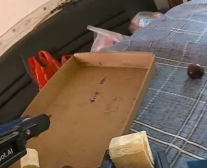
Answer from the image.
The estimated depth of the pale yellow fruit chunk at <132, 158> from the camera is 9.7 centimeters.
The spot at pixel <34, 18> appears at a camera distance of 120.2 centimeters.
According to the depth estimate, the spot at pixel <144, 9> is 116.9 centimeters from the camera.
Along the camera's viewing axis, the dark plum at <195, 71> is 24.5 centimeters out.
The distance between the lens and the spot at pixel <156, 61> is 33.3 centimeters.
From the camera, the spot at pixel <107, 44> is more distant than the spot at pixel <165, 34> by 55.0 centimeters.
